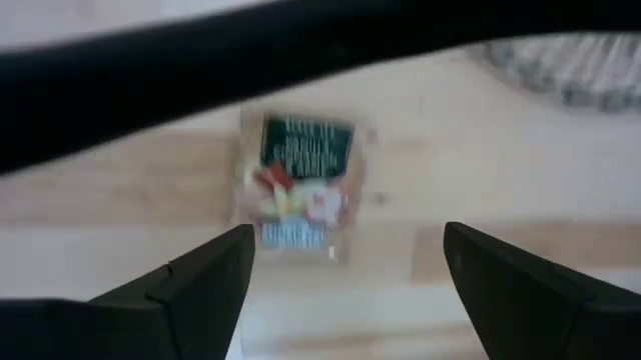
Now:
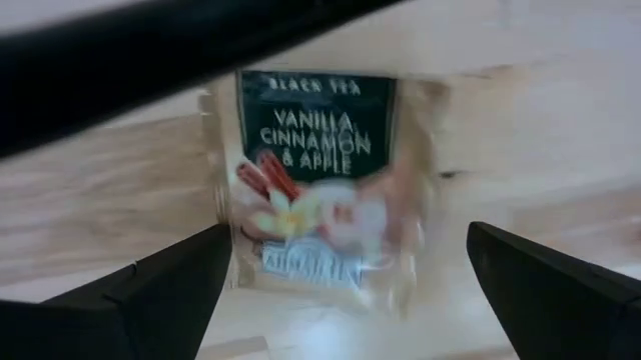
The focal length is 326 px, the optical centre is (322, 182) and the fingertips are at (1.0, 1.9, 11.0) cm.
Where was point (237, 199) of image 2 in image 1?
[250, 192]
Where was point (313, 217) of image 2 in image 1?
[300, 203]
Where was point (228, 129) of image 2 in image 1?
[254, 146]
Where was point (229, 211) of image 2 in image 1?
[244, 198]
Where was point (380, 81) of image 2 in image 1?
[346, 127]
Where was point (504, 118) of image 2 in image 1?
[411, 165]
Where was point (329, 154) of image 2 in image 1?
[313, 165]
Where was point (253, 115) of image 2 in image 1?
[272, 139]
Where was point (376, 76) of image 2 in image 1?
[344, 123]
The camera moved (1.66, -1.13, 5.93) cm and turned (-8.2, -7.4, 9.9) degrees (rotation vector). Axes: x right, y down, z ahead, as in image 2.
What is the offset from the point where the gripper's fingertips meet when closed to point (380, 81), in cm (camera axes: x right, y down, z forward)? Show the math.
Same point in image 1: (346, 127)
Lens distortion: too large to triangulate
Estimated depth ~ 9.4 cm
Right of the camera = (x - centre x) * depth / focal length = (380 - 322) * 9.4 / 326 = 1.7 cm
Down from the camera = (y - centre y) * depth / focal length = (81 - 182) * 9.4 / 326 = -2.9 cm
Offset = (right, down, depth) - fingertips = (1.7, -2.9, 9.4) - (1.0, 1.9, 11.0) = (0.7, -4.8, -1.6) cm
Would the fingertips close on that exact spot? no
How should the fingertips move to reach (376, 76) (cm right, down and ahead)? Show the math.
Same point in image 1: (344, 123)
Lens distortion: too large to triangulate
Estimated depth ~ 9.4 cm
Right of the camera = (x - centre x) * depth / focal length = (376 - 322) * 9.4 / 326 = 1.6 cm
Down from the camera = (y - centre y) * depth / focal length = (76 - 182) * 9.4 / 326 = -3.1 cm
Offset = (right, down, depth) - fingertips = (1.6, -3.1, 9.4) - (1.0, 1.9, 11.0) = (0.6, -5.0, -1.6) cm
Would the fingertips close on that exact spot? no
